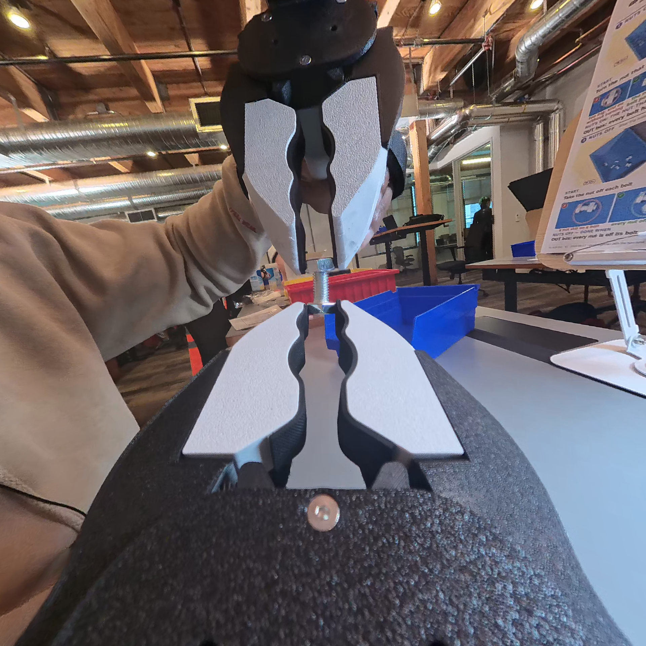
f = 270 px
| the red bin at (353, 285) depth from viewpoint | 98 cm |
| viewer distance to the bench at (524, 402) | 34 cm |
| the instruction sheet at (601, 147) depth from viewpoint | 36 cm |
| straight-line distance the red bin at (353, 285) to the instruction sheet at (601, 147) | 68 cm |
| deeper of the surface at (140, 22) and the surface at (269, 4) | The surface at (140, 22) |
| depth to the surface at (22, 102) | 288 cm |
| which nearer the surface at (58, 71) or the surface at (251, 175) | The surface at (251, 175) |
